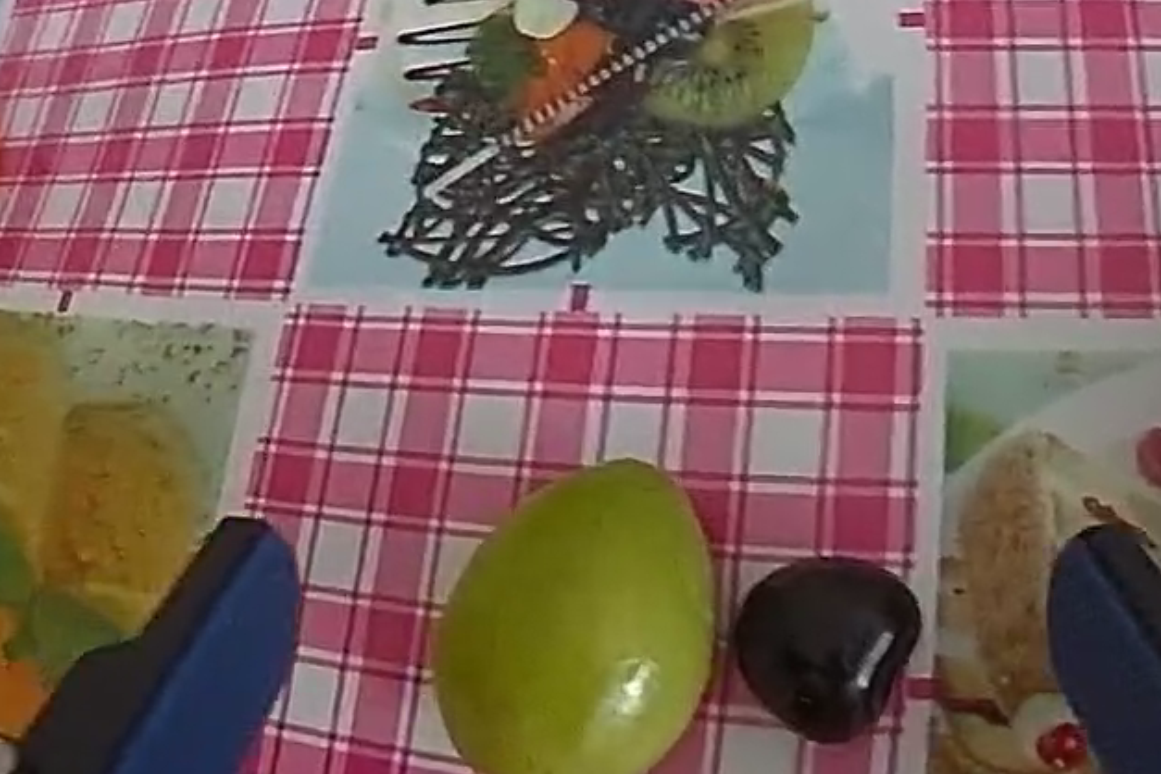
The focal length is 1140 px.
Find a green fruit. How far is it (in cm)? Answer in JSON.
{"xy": [574, 641], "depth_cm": 14.5}
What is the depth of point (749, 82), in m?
0.219
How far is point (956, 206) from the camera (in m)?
0.199
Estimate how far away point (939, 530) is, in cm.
17.4
